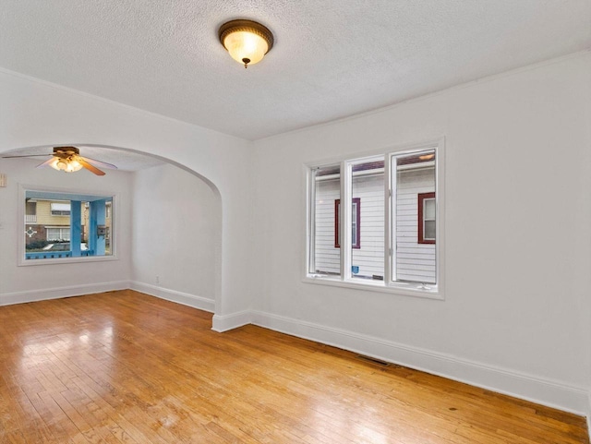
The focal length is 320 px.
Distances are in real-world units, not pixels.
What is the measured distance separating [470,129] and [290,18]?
1.90 meters

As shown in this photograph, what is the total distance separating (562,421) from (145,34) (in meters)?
3.98

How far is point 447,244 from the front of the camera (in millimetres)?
3057

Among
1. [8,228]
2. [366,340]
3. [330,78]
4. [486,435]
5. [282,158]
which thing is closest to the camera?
[486,435]

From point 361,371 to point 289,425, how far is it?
109cm

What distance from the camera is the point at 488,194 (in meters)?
2.83

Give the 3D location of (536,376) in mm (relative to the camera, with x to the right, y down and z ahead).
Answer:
(1926, 1230, 2592)

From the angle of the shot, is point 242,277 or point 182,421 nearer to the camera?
point 182,421

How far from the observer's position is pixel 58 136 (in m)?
2.94

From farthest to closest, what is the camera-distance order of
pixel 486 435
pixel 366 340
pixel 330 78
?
pixel 366 340 > pixel 330 78 > pixel 486 435

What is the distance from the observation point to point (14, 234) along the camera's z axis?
5855 mm

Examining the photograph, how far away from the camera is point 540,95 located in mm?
2594

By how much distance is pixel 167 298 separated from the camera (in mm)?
6199

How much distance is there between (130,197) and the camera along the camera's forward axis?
24.2ft

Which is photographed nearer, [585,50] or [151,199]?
[585,50]

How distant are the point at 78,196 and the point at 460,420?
7541 millimetres

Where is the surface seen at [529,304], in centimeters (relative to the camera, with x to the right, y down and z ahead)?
(190, 67, 263)

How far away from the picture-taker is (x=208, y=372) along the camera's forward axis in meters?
3.15

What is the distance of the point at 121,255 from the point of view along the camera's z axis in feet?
23.8

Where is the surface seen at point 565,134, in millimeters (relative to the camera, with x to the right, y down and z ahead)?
(2072, -673, 2492)

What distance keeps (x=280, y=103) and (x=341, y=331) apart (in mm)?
2639

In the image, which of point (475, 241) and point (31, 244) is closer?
point (475, 241)

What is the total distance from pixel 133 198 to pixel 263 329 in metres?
4.72
